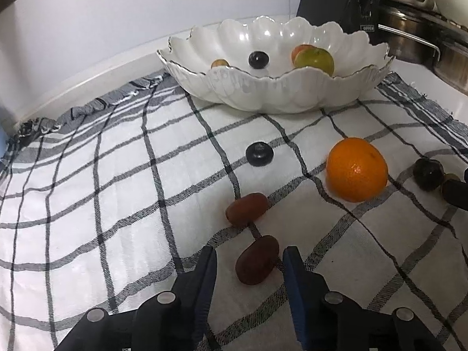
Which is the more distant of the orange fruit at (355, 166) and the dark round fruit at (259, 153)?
the dark round fruit
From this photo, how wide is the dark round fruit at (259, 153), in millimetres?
22 mm
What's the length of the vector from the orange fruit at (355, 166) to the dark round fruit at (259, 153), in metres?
0.077 m
